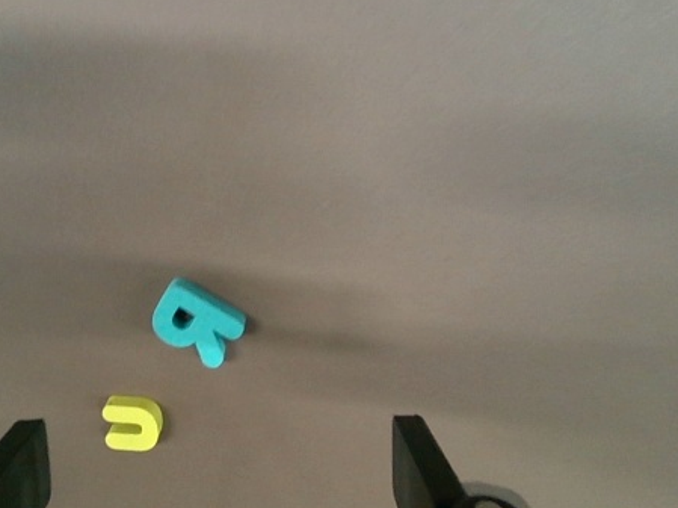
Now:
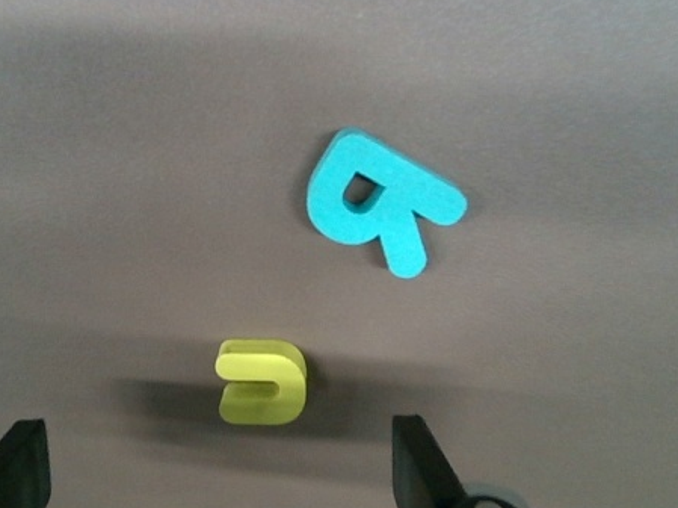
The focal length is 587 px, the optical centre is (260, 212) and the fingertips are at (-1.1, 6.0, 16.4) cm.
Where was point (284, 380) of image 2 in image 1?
[146, 424]
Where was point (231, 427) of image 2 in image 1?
[112, 450]
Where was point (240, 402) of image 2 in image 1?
[118, 436]
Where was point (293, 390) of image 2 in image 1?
[151, 431]
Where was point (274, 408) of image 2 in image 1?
[139, 441]
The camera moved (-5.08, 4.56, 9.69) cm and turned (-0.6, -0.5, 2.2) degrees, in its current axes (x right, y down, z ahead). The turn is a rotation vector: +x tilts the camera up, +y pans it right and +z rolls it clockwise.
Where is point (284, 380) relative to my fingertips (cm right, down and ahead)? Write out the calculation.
In image 1: (146, 424)
Lens distortion: small
Corrected for the turn = (146, 424) rotated by (0.6, 0.5, -2.2) degrees = (160, 421)
Shift in x = 160 − 284 = -124 px
Pixels from centre = 160 − 260 = -100 px
Depth = (focal length × move right − pixels from centre × move ahead) ÷ shift = (587 × (-5.08) − (-100) × 9.69) ÷ (-124) = (-2981.96 − (-969)) ÷ (-124) = -2012.96 ÷ (-124) = 16.2 cm
Right of the camera = (x − centre x) × depth ÷ focal length = (284 − 260) × 16.2 ÷ 587 = 0.7 cm
Down from the camera = (y − centre y) × depth ÷ focal length = (380 − 212) × 16.2 ÷ 587 = 4.6 cm
Offset = (right, down, depth) − fingertips = (0.7, 4.6, 16.2) − (-1.1, 6.0, 16.4) = (1.8, -1.4, -0.2) cm
Would the fingertips close on that exact spot? maybe
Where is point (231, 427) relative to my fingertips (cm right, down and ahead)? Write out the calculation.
In image 1: (112, 450)
Lens distortion: small
Corrected for the turn = (112, 450) rotated by (0.6, 0.5, -2.2) degrees = (127, 448)
Shift in x = 127 − 231 = -104 px
Pixels from centre = 127 − 260 = -133 px
Depth = (focal length × move right − pixels from centre × move ahead) ÷ shift = (587 × (-5.08) − (-133) × 9.69) ÷ (-104) = (-2981.96 − (-1288.77)) ÷ (-104) = -1693.19 ÷ (-104) = 16.3 cm
Right of the camera = (x − centre x) × depth ÷ focal length = (231 − 260) × 16.3 ÷ 587 = -0.8 cm
Down from the camera = (y − centre y) × depth ÷ focal length = (427 − 212) × 16.3 ÷ 587 = 6.0 cm
Offset = (right, down, depth) − fingertips = (-0.8, 6.0, 16.3) − (-1.1, 6.0, 16.4) = (0.3, 0.0, -0.1) cm
Would the fingertips close on that exact spot? yes
